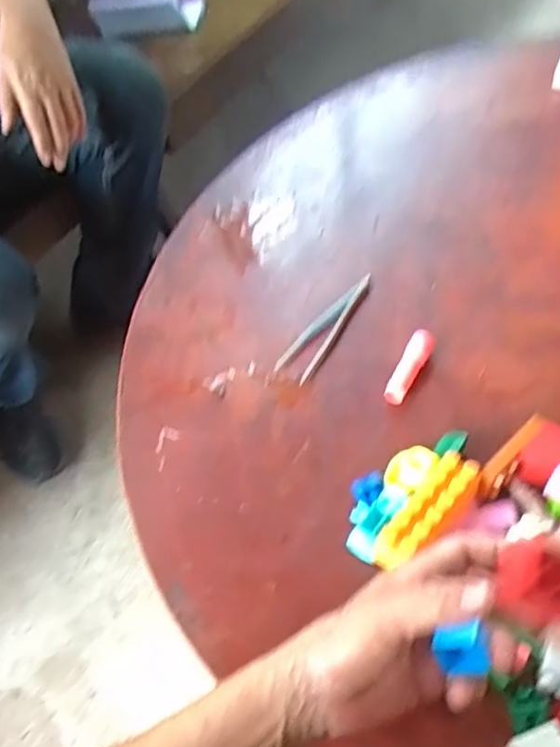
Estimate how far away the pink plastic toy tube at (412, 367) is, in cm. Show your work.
Opposite edges: (427, 331), (390, 405)
Physical span across the line of sight ~ 6.7 cm
Apparent span = sqrt((427 - 390)**2 + (405 - 331)**2) = 83 px
Focal length ~ 650 px
Depth = focal length * physical span / apparent span = 650 * 6.7 / 83 = 52.5 cm
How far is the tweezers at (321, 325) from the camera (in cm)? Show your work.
Opposite edges: (370, 275), (273, 373)
Physical span across the line of sight ~ 11.8 cm
Apparent span = sqrt((370 - 273)**2 + (373 - 275)**2) = 138 px
Depth = focal length * physical span / apparent span = 650 * 11.8 / 138 = 55.6 cm
